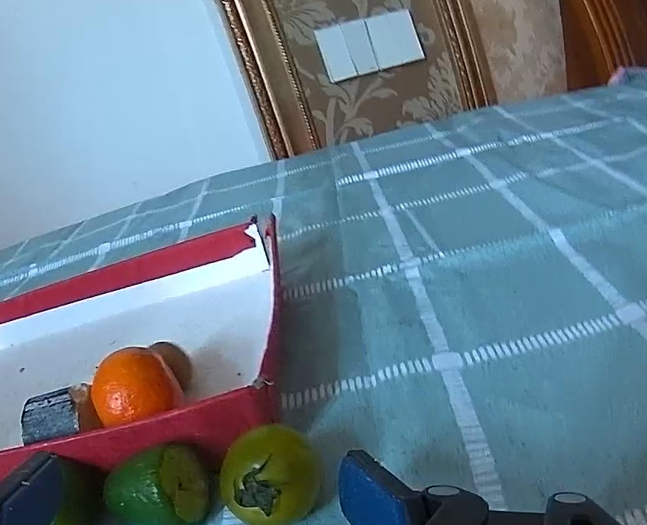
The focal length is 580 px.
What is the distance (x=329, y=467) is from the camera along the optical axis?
200 mm

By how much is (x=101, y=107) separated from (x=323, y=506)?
33.68 inches

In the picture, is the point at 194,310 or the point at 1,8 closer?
the point at 194,310

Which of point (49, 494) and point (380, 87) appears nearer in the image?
point (49, 494)

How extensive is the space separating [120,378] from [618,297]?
0.226m

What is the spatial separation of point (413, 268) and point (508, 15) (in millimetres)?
894

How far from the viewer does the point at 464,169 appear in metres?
0.478

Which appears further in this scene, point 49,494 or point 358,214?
point 358,214

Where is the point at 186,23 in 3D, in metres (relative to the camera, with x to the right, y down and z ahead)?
(-0.208, -0.399, 0.886)

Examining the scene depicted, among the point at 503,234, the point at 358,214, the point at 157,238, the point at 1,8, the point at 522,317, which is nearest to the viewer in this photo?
the point at 522,317

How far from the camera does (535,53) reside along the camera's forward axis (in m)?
1.051

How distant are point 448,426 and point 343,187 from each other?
1.099ft

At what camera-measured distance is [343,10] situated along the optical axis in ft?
2.867

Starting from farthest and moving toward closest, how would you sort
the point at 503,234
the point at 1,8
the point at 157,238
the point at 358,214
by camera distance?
the point at 1,8 → the point at 157,238 → the point at 358,214 → the point at 503,234

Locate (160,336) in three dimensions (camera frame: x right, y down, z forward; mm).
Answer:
(-95, 43, 328)

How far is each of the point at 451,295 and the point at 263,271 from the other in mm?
131

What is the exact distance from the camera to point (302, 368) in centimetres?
26.7

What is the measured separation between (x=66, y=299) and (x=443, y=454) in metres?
0.285

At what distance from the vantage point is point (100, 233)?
614 millimetres

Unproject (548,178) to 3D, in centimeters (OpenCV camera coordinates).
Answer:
(17.2, -6.5, 41.3)

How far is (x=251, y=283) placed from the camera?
14.10 inches

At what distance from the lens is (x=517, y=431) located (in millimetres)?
194

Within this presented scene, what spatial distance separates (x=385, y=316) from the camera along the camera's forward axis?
289mm
